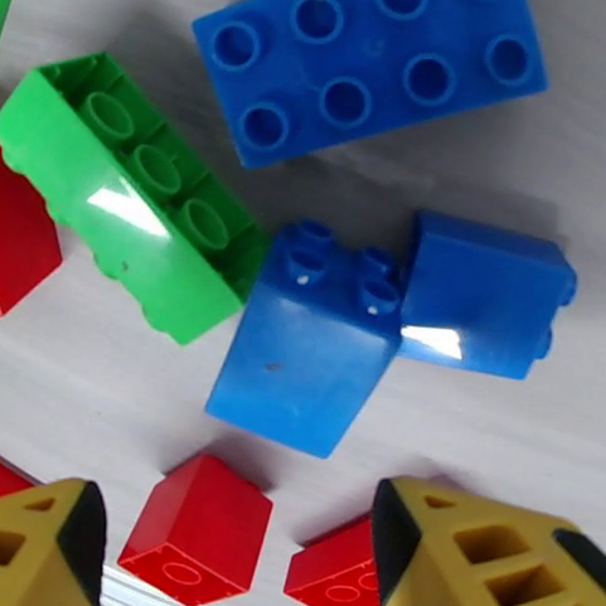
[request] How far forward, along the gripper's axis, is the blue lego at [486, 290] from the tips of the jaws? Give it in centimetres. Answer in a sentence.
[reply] Moving straight along its axis, the tool tip reaches the level of the blue lego at [486, 290] after 3.1 centimetres.
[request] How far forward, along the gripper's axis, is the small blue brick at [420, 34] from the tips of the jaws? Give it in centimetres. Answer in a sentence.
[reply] Moving straight along its axis, the tool tip reaches the level of the small blue brick at [420, 34] after 3.5 centimetres.
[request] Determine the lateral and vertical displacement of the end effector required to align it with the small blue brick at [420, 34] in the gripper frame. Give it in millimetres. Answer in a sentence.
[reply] In the gripper's own frame, pointing the fingers straight at the small blue brick at [420, 34] calls for a shift of 29 millimetres right and 78 millimetres up.
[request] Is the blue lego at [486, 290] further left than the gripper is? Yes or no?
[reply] No
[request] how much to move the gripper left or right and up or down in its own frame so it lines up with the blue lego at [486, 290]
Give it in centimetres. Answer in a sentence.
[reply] To line the gripper up with the blue lego at [486, 290] in its own frame, it should move 4.9 centimetres right and 2.8 centimetres up.
